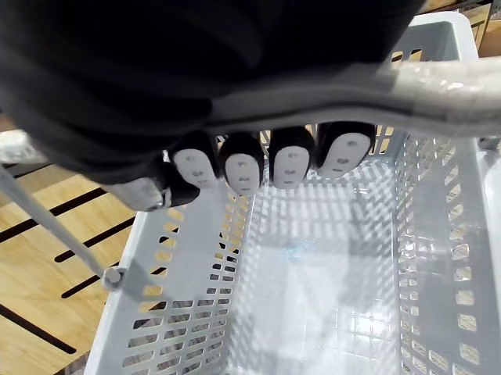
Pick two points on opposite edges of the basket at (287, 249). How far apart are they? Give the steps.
True size ≈ 23.8 cm
Opposite edges: (125, 249), (490, 249)
Size in the image = 490 − 125 = 365 px
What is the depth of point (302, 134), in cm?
7.9
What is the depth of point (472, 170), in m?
0.13
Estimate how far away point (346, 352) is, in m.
0.28
